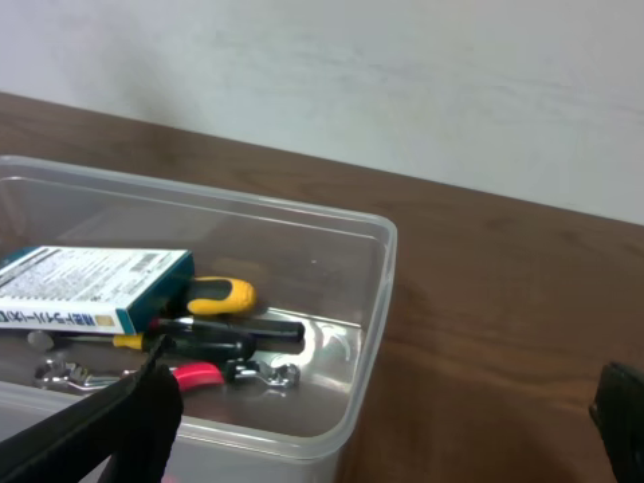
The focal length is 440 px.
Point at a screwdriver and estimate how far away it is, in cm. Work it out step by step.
Pixel: (216, 294)
Edges: (184, 295), (255, 295)
Apparent size = 255 − 184 = 71 px
Physical size ≈ 5.1 cm
Depth = focal length × physical size ÷ apparent size = 440 × 5.1 ÷ 71 = 31.6 cm
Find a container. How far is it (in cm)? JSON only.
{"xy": [311, 252], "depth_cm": 32.9}
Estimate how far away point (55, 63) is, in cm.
69.6
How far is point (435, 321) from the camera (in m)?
0.373
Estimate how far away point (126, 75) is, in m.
0.665
